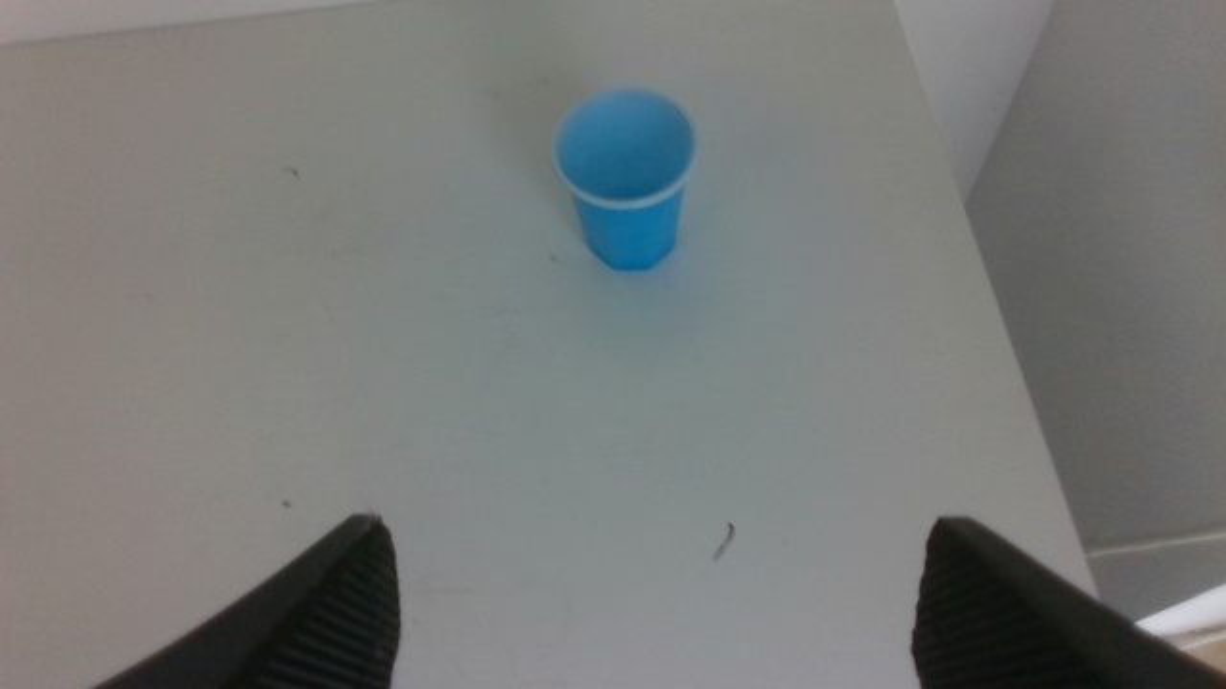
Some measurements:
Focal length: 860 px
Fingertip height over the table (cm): 27.7
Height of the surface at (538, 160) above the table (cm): 0.0
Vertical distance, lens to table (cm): 39.7
